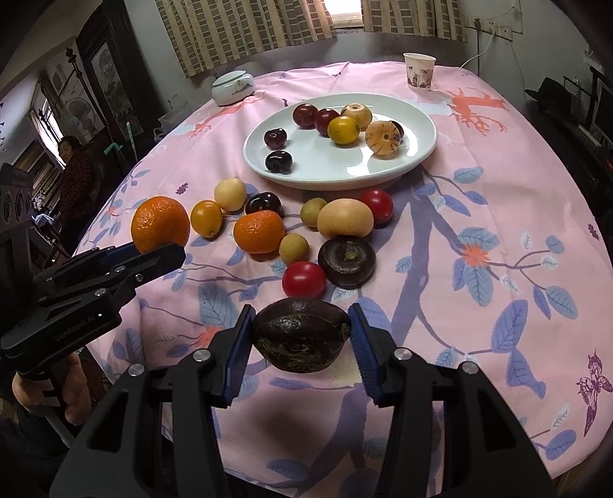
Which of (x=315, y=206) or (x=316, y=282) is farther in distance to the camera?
(x=315, y=206)

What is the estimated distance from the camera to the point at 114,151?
1295 millimetres

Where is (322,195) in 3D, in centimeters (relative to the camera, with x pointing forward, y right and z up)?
(24.3, 2.0, 5.7)

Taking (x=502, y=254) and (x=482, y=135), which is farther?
(x=482, y=135)

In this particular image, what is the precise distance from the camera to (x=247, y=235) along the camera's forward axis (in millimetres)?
190

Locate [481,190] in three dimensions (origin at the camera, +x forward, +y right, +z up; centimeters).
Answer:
(19.4, 19.1, 6.5)

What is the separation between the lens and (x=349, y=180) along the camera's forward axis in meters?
0.199

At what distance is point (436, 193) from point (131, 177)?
592 mm

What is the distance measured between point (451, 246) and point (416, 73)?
0.421 metres

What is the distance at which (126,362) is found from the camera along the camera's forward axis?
160 mm

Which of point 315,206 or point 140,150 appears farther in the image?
point 140,150

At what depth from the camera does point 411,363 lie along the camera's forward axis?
0.222 ft

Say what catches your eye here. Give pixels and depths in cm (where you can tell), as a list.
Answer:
- paper cup [419,71]: 33.6 cm
- oval white plate [414,153]
- flat dark fruit [346,261]: 17.1 cm
- pale round fruit [229,194]: 24.5 cm
- round table [517,184]
- lidded white jar [232,88]: 53.3 cm

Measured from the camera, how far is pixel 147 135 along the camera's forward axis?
1.279m

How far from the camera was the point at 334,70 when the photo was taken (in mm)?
535

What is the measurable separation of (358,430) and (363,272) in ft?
0.354

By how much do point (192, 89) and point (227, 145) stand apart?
134.1cm

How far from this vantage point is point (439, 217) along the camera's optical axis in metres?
0.192
